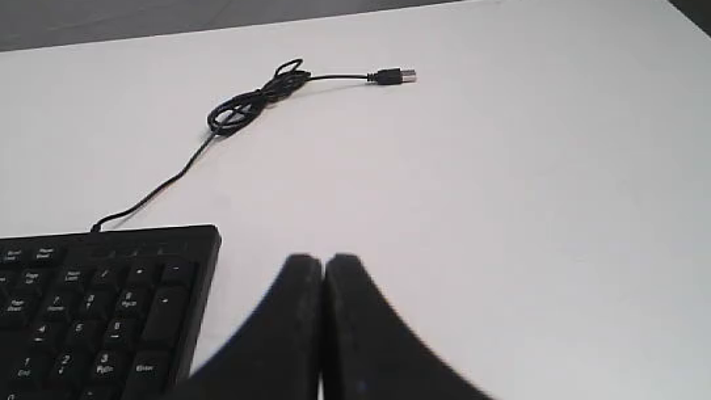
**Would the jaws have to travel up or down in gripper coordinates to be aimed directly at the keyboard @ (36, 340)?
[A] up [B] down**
[B] down

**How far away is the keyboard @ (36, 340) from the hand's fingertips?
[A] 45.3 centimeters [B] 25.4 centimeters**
[B] 25.4 centimeters

